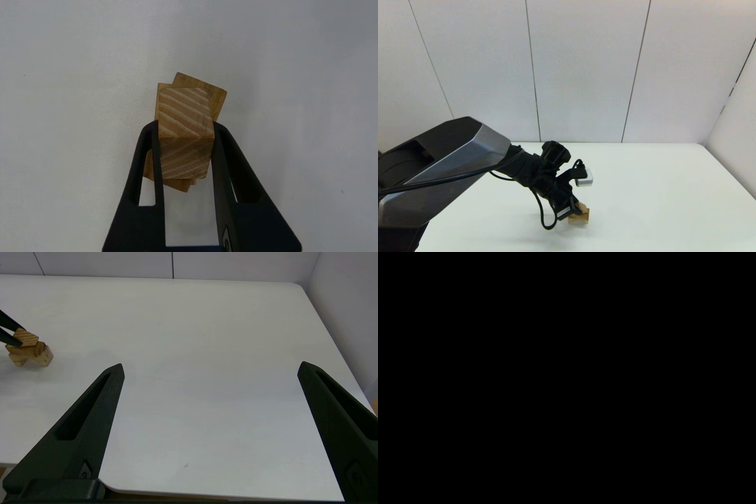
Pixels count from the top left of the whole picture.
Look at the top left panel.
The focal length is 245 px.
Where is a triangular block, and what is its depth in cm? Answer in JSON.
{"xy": [186, 125], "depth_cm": 11.6}
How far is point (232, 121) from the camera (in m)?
0.17
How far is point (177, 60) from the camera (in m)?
0.17
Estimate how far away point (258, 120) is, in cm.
17.2
